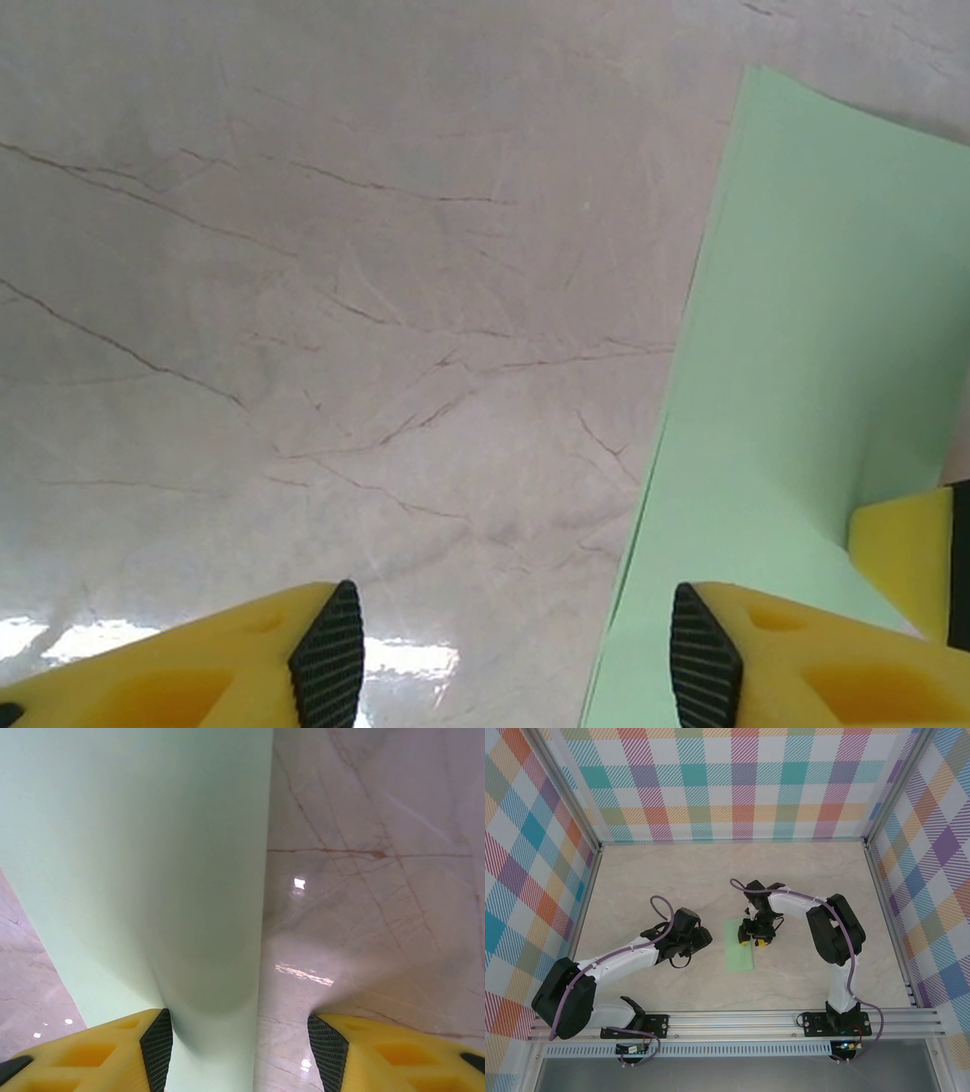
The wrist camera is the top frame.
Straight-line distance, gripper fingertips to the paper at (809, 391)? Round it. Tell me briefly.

Measured at the fingertips, my distance to the paper at (809, 391) is 14 cm.

